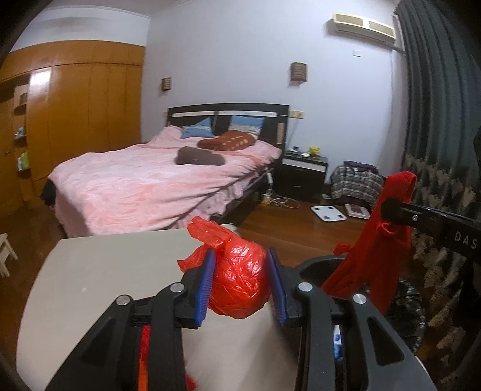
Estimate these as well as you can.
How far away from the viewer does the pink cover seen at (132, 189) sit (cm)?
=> 67.1 centimetres
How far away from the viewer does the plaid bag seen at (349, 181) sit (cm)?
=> 168.8 centimetres
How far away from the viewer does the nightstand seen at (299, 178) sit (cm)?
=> 183.2 centimetres
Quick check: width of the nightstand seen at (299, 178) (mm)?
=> 521 millimetres
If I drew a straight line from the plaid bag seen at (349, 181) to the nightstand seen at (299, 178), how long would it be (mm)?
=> 554 millimetres
